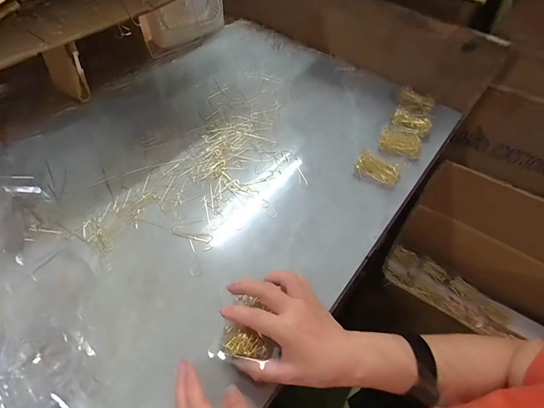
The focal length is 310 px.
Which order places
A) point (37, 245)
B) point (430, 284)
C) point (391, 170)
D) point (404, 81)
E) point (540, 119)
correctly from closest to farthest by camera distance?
point (37, 245) < point (391, 170) < point (540, 119) < point (404, 81) < point (430, 284)

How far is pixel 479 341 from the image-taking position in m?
0.346

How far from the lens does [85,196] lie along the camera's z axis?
1.588ft

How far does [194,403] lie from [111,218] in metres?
0.291

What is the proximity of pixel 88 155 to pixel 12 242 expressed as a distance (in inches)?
6.85

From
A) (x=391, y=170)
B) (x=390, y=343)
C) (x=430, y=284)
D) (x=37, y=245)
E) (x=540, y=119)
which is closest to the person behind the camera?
(x=390, y=343)

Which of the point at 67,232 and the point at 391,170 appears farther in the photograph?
the point at 391,170

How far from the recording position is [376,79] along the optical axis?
705 mm

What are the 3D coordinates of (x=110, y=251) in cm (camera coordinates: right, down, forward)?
(-22.1, 6.5, 42.9)

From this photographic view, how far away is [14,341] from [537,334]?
3.455 feet

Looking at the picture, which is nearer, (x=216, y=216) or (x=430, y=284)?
(x=216, y=216)

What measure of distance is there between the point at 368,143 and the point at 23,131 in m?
0.611

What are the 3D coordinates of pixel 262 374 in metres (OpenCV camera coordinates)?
(-0.010, 0.175, 0.322)

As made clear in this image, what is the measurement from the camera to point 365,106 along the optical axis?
63.9 centimetres

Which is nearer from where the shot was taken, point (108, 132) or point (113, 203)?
point (113, 203)

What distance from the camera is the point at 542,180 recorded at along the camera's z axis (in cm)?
69.5

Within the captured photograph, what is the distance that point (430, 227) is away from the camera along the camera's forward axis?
0.827 m

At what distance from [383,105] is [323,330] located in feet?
1.633

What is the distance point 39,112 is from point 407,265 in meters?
0.918

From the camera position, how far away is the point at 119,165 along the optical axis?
523 millimetres

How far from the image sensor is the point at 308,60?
755mm

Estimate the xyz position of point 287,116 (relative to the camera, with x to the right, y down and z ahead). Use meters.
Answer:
(0.032, -0.174, 0.626)

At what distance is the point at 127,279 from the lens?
0.405m
